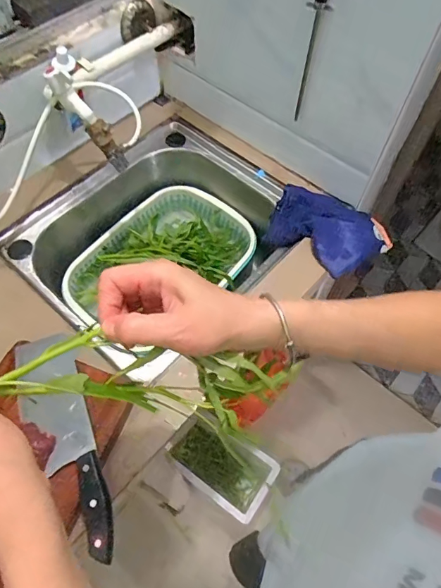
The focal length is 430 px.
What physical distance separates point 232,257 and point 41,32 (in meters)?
0.481

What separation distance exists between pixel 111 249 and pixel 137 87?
317 millimetres

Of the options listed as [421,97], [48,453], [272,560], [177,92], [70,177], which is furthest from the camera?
[177,92]

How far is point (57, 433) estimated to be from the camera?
0.492m

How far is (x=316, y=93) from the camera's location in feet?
2.035

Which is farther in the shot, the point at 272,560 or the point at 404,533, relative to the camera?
the point at 272,560

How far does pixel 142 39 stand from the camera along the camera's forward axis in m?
0.707

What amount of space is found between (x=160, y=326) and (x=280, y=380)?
107 millimetres

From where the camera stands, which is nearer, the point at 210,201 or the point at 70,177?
the point at 70,177

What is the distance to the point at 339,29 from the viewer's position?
0.536 metres

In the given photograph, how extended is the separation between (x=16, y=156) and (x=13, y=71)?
0.124 meters

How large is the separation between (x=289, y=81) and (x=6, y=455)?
2.002 ft

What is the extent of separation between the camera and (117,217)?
855mm

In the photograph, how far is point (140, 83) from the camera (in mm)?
819

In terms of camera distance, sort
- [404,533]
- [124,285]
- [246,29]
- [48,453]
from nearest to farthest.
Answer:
1. [404,533]
2. [124,285]
3. [48,453]
4. [246,29]

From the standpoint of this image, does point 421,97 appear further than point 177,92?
No

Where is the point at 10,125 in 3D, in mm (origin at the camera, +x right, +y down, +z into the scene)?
(-326, -263, 663)

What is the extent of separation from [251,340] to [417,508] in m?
0.146

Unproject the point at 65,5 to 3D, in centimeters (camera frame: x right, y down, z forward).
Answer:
(-24.1, -44.8, 66.2)

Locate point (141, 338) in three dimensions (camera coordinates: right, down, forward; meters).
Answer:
(-0.053, 0.030, 0.286)

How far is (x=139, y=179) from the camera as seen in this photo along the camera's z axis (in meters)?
0.844

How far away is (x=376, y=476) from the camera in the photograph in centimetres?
27.4

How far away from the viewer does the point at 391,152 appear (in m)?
0.634
